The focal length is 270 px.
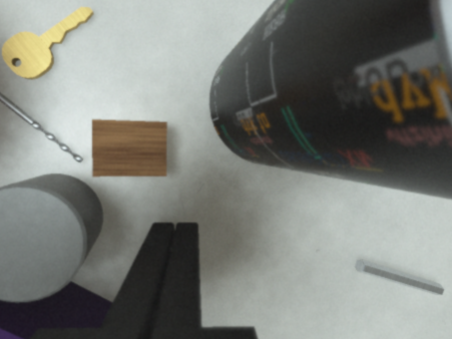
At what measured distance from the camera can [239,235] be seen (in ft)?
0.507

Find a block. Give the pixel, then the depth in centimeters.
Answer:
(129, 148), 11.6 centimeters

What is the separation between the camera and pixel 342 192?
0.557 feet

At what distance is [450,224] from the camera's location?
19.4cm

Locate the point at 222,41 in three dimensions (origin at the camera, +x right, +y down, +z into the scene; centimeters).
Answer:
(-0.3, -6.7, 14.2)

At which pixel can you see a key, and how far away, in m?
[41, 46], 0.116 m

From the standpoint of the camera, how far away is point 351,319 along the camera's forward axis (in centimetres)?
18.0

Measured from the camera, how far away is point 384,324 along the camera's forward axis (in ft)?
0.613

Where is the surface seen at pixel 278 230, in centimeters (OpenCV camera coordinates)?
(2.9, 3.5, 16.1)

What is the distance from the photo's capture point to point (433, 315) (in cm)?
19.7

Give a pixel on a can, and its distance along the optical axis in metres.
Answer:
(388, 66), 0.039 metres

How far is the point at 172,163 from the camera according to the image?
0.462ft

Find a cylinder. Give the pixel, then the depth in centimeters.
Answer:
[28,237], 9.2 centimeters

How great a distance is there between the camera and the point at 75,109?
0.126 m
